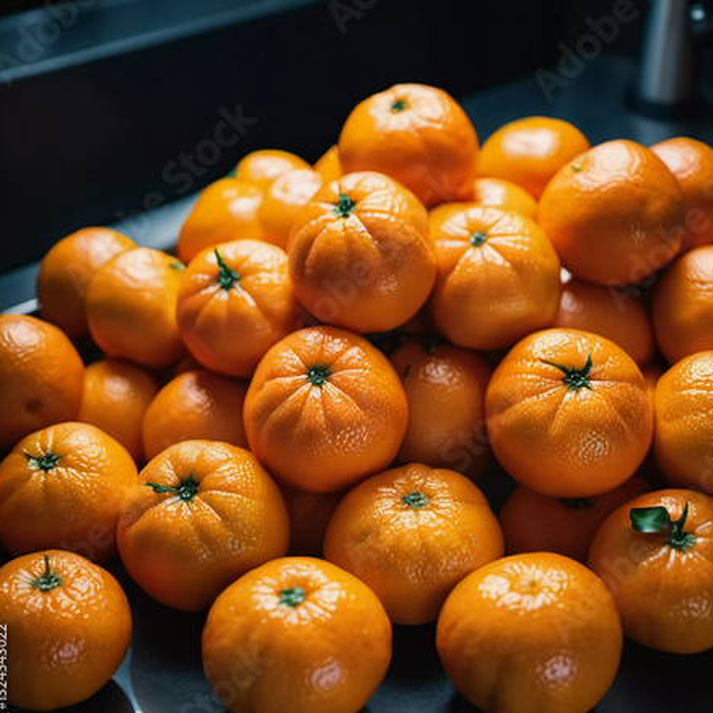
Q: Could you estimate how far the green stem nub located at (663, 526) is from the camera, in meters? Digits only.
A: 0.512
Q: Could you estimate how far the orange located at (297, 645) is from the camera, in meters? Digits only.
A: 0.474
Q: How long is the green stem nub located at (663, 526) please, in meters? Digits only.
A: 0.027
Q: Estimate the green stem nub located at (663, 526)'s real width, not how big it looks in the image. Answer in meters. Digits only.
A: 0.015
